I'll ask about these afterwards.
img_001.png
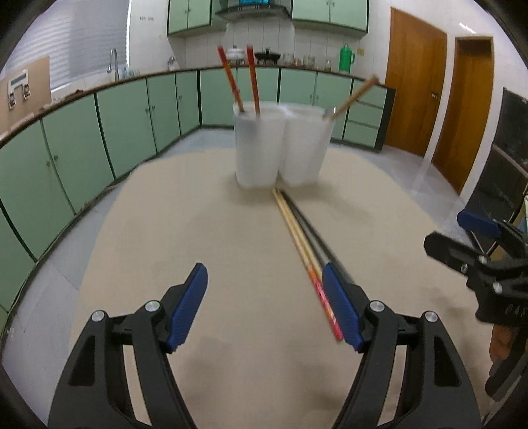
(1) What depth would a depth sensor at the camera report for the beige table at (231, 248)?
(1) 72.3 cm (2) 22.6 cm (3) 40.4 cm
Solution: 2
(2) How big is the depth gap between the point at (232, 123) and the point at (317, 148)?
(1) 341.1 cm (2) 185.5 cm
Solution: 2
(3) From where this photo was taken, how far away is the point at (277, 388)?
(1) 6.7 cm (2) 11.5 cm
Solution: 2
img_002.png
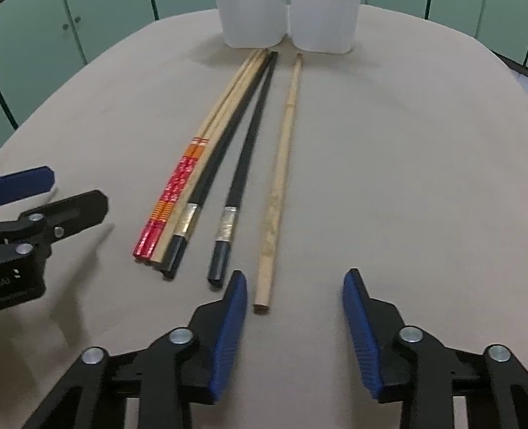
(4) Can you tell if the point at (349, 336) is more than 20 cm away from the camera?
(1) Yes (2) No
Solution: 2
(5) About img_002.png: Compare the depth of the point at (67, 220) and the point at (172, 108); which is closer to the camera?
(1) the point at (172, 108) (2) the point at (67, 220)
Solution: 2
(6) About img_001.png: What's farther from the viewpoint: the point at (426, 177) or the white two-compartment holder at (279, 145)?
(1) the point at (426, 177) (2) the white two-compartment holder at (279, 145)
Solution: 1
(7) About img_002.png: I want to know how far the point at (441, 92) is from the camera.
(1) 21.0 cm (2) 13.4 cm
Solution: 1
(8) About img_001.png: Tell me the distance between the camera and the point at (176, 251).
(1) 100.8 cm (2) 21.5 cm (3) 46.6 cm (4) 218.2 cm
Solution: 2
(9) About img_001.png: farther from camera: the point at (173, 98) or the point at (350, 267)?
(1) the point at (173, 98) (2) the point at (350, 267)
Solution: 1
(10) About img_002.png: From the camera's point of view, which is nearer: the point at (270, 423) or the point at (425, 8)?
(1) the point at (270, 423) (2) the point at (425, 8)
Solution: 1
